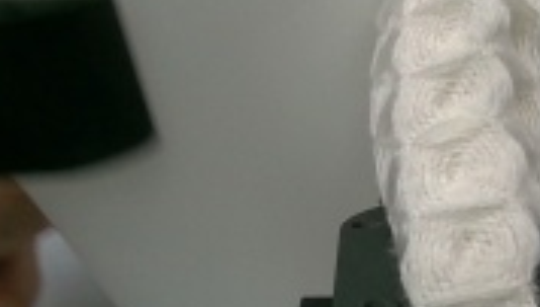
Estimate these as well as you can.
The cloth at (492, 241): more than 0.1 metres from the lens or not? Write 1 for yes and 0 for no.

0

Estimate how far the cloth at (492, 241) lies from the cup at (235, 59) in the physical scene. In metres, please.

Approx. 0.076 metres

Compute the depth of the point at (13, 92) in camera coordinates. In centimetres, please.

Approx. 12.9 centimetres

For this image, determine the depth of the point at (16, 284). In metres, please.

Approx. 0.181 metres

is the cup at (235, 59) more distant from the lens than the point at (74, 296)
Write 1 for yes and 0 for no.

0

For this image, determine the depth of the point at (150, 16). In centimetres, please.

Approx. 13.1 centimetres

